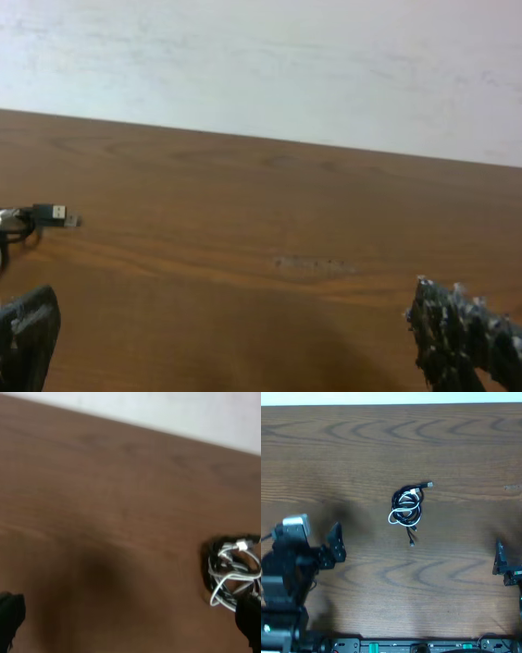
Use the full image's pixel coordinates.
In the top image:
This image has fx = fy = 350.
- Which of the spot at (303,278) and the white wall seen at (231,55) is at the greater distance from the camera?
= white wall seen at (231,55)
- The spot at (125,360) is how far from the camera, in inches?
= 9.7
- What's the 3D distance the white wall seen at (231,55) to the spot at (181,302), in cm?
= 38.1
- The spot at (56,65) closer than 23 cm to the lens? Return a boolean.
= false
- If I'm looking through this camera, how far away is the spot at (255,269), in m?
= 0.342
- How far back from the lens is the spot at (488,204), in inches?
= 20.0
